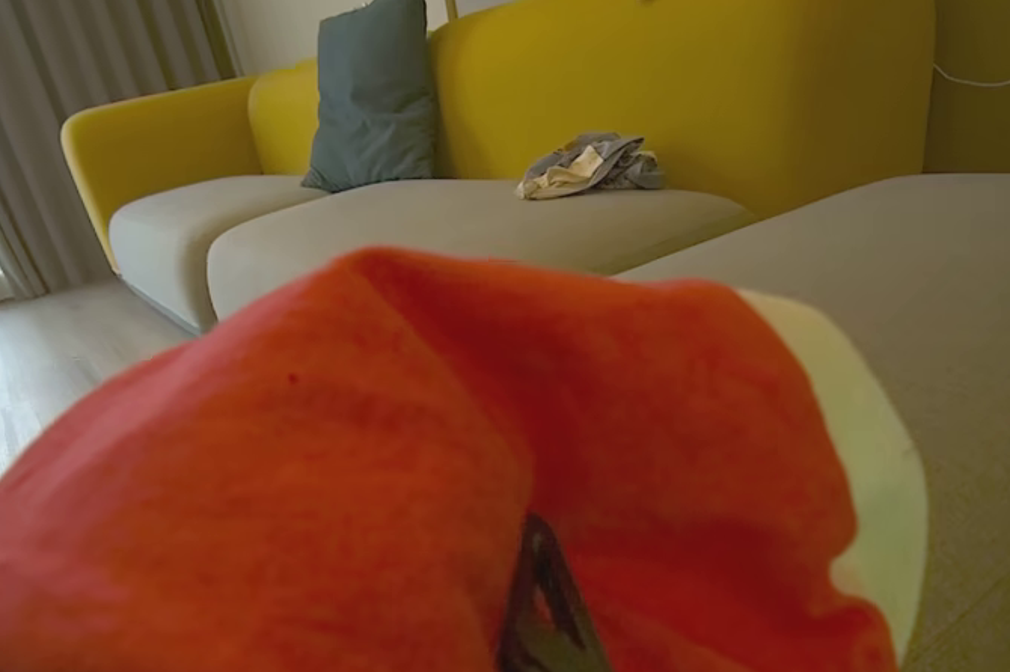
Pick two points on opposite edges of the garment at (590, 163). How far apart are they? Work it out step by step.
True size ≈ 19.0 cm
Opposite edges: (530, 169), (656, 157)
Apparent size = √((656 - 530)² + (169 - 157)²) = 127 px
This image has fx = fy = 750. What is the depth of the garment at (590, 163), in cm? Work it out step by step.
Distance from the camera = focal length × true size / apparent size = 750 × 19.0 / 127 = 112.2 cm
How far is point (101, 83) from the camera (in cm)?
307.1
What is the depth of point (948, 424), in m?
0.401
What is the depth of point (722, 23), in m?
1.045
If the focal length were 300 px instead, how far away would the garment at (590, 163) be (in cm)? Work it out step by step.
Distance from the camera = focal length × true size / apparent size = 300 × 19.0 / 127 = 44.9 cm
